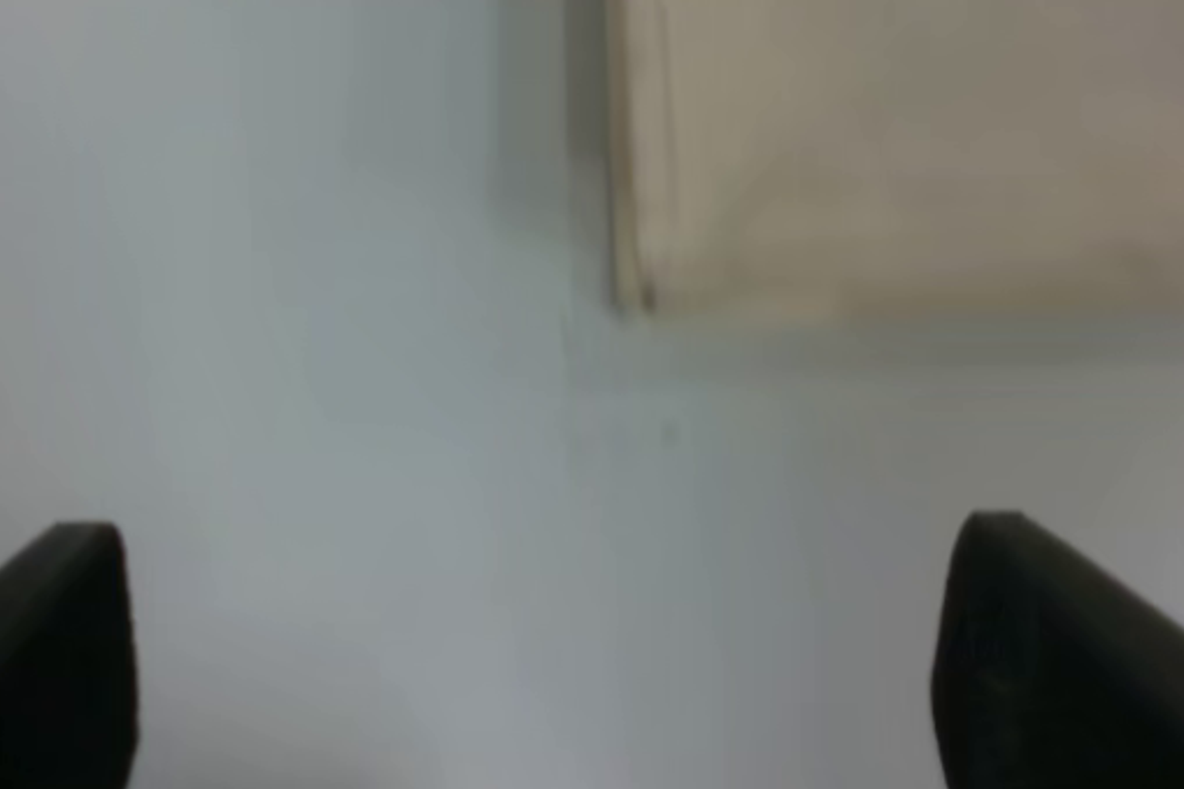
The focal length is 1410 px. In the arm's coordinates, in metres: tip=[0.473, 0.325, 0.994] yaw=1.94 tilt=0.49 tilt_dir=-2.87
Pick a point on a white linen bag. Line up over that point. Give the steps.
White linen bag: at (903, 57)
Going straight down, the gripper lands at: (457, 468)
Error right in the picture ≈ 0.119 m
Error up in the picture ≈ 0.109 m
Picture right, in the arm's axes = (cos(yaw), sin(yaw)) = (cos(1.94), sin(1.94)) = (-0.361, 0.933)
Picture up, in the arm's axes = (-sin(yaw), cos(yaw)) = (-0.933, -0.361)
Move = error right × picture right + error up × picture up = 0.119 × (-0.361, 0.933) + 0.109 × (-0.933, -0.361) = (-0.145, 0.072) m
Target = tip + move = (0.473, 0.325) + (-0.145, 0.072) = (0.328, 0.397) m
Distance to move = √((-0.145)² + 0.072²) = 0.162 m
Lined up before moving (within 0.02 m)? 0.162 ≥ 0.02, so no
